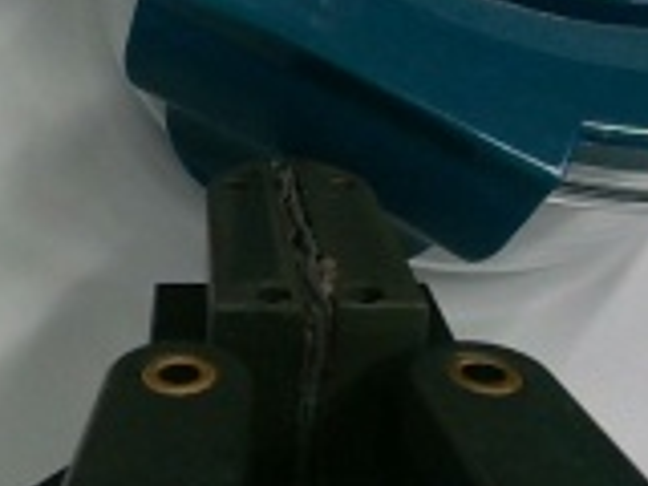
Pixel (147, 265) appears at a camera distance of 15.3 centimetres.
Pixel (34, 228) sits 15.0 centimetres from the camera.
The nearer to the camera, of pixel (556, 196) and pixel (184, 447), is pixel (184, 447).
